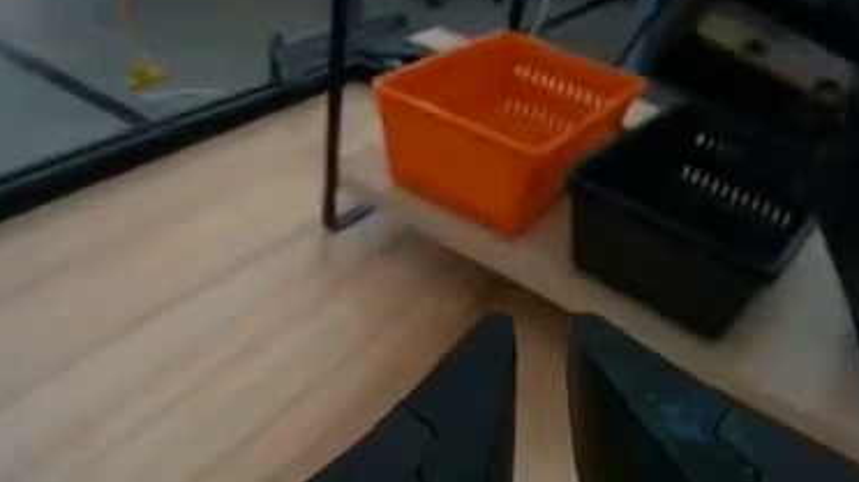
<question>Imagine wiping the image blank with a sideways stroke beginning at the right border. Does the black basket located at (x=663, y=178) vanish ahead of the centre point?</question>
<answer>yes</answer>
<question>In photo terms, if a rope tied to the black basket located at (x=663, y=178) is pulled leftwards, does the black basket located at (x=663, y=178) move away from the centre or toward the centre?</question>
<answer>toward the centre</answer>
